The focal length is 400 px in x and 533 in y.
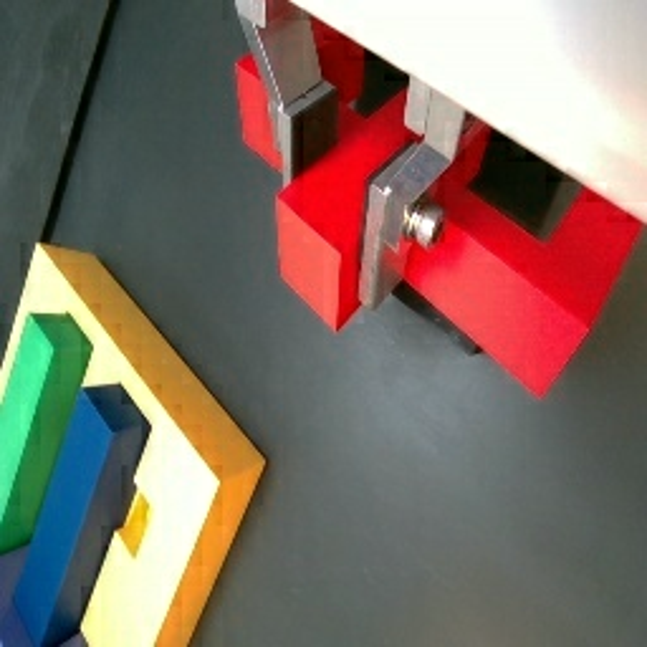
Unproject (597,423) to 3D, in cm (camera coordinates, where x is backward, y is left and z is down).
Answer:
(-19.7, -14.2, 3.7)

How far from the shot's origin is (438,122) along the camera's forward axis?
0.110 metres

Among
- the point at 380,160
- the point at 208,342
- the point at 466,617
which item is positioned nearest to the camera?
the point at 380,160

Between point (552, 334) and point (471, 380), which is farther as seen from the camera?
point (471, 380)

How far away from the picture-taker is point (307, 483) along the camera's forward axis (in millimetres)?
268

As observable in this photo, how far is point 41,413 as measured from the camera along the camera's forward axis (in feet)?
0.912

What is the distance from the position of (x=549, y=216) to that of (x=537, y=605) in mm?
154

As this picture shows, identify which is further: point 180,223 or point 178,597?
point 180,223

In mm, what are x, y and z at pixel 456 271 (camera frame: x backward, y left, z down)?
(-145, -51, -15)

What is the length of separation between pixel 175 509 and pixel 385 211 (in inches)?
7.96

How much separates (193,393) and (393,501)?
151mm

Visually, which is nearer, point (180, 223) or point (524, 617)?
point (524, 617)

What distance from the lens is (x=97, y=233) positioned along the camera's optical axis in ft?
1.226

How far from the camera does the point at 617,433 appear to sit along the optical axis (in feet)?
0.633

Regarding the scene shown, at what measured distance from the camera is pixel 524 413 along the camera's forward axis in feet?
0.694

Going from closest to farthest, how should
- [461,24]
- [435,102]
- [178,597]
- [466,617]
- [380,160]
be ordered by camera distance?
[461,24] → [435,102] → [380,160] → [466,617] → [178,597]

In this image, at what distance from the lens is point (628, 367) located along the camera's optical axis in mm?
192

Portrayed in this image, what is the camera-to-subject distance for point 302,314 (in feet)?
0.897

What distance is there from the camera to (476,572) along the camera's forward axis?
22.0 cm

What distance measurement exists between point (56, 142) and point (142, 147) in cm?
10.4

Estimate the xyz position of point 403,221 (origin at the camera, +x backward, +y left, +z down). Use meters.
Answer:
(-0.123, -0.027, -0.025)

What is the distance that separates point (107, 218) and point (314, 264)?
11.89 inches

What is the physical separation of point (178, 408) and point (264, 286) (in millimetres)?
86
